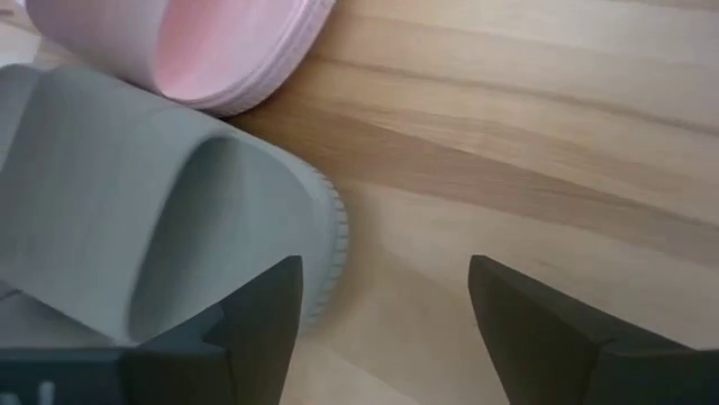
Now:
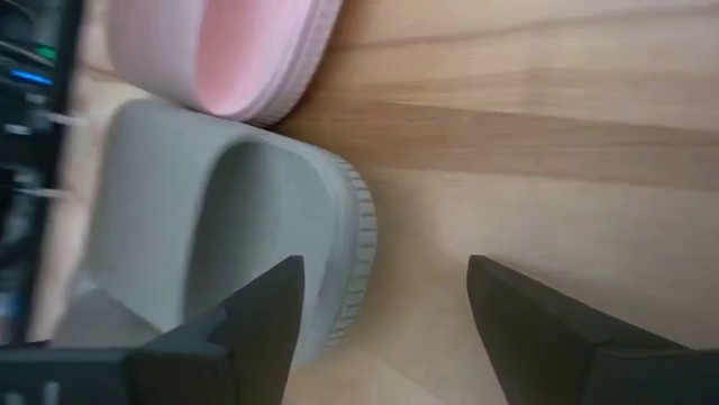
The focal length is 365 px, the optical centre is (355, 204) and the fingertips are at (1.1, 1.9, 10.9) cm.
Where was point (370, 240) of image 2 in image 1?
[344, 246]
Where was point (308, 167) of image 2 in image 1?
[285, 171]
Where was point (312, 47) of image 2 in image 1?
[293, 55]
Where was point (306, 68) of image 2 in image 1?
[282, 72]
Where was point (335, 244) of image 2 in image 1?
[314, 248]
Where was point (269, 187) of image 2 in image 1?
[235, 185]
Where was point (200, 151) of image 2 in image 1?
[175, 141]
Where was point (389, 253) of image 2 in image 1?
[353, 258]
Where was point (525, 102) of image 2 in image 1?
[479, 146]
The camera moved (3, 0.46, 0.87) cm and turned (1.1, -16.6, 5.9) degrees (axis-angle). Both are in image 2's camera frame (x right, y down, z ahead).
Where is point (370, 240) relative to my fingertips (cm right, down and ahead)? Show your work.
In image 1: (344, 246)
Lens distortion: small
With the camera's turn undone = (344, 246) rotated by (-1.1, 16.6, -5.9) degrees = (457, 250)
Disparity in x = 457 - 370 = 87 px
Pixels from centre = 457 - 355 = 102 px
Depth = (focal length * move right - pixels from centre * move ahead) / disparity = (365 * 3 - 102 * 0.87) / 87 = (1095 - 88.74) / 87 = 1006.26 / 87 = 11.6 cm
Right of the camera = (x - centre x) * depth / focal length = (370 - 355) * 11.6 / 365 = 0.5 cm
Down from the camera = (y - centre y) * depth / focal length = (240 - 204) * 11.6 / 365 = 1.1 cm
From the fingertips = (right, down, depth) - fingertips = (0.5, 1.1, 11.6) - (1.1, 1.9, 10.9) = (-0.6, -0.8, 0.7) cm
If I closed now, would that point be between the fingertips? maybe
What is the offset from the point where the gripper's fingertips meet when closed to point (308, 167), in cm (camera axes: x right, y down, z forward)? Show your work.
In image 1: (285, 171)
Lens distortion: small
With the camera's turn undone = (285, 171) rotated by (-1.1, 16.6, -5.9) degrees = (389, 180)
Disparity in x = 389 - 308 = 81 px
Pixels from centre = 389 - 355 = 34 px
Depth = (focal length * move right - pixels from centre * move ahead) / disparity = (365 * 3 - 34 * 0.87) / 81 = (1095 - 29.58) / 81 = 1065.42 / 81 = 13.2 cm
Right of the camera = (x - centre x) * depth / focal length = (308 - 355) * 13.2 / 365 = -1.7 cm
Down from the camera = (y - centre y) * depth / focal length = (167 - 204) * 13.2 / 365 = -1.3 cm
From the fingertips = (right, down, depth) - fingertips = (-1.7, -1.3, 13.2) - (1.1, 1.9, 10.9) = (-2.8, -3.2, 2.3) cm
If I closed now, would that point be between the fingertips? no
